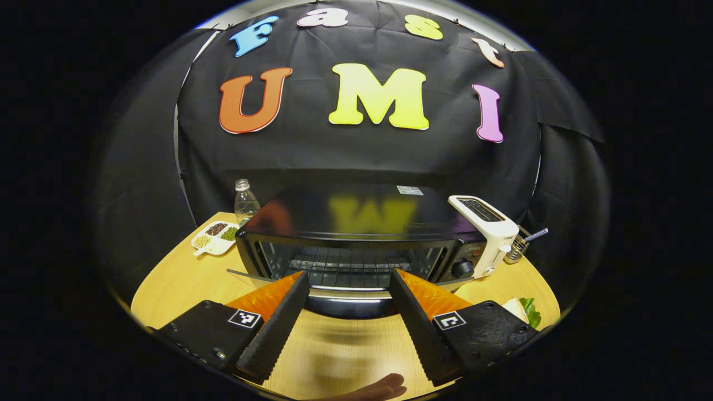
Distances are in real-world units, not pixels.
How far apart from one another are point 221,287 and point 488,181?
3.073 feet

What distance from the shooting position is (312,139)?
52.7 cm

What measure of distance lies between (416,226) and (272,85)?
2.159 ft

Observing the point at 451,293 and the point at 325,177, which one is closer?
the point at 451,293

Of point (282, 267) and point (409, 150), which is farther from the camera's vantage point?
point (409, 150)

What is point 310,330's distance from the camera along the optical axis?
21.4 cm

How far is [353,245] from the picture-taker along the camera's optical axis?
0.587 feet

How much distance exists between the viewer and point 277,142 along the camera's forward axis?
1.712 feet

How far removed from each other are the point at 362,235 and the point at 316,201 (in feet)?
0.36

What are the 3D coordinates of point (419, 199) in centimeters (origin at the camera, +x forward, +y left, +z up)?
(28.9, -11.0, 1.1)

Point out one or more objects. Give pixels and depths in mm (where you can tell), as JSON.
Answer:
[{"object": "wooden table", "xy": [178, 278]}, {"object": "dark door handle", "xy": [348, 305]}, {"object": "black electric oven", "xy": [356, 214], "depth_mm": 229}, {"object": "wire rack", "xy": [351, 263]}, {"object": "clear bottle", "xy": [244, 200]}, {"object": "white toaster", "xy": [483, 225], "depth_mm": 267}]

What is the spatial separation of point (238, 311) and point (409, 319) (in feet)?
0.34

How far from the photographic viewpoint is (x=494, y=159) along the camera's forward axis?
52.9 centimetres

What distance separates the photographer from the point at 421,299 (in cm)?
9.5

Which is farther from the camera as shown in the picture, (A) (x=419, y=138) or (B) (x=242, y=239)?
(A) (x=419, y=138)

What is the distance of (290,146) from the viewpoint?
1.742 feet

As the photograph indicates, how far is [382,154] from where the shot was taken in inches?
21.74

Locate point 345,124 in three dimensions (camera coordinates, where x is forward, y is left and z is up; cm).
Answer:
(51.3, 2.8, 28.9)
